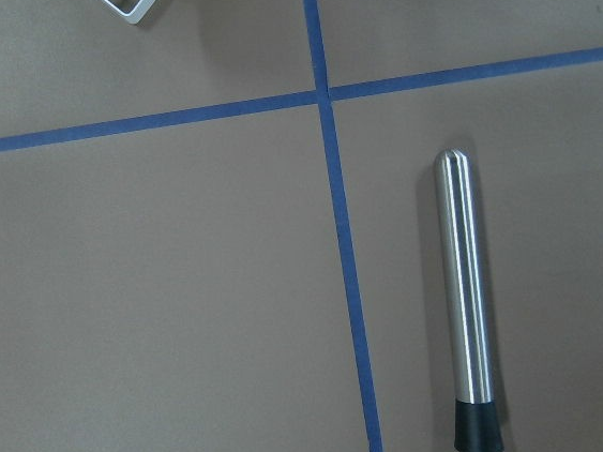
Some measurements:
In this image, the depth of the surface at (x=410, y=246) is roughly 360 mm.
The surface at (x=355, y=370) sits 360 mm from the camera.
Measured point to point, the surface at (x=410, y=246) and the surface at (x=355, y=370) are 98 mm apart.
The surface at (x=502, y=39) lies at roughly 362 mm from the camera.
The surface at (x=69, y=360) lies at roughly 359 mm from the camera.
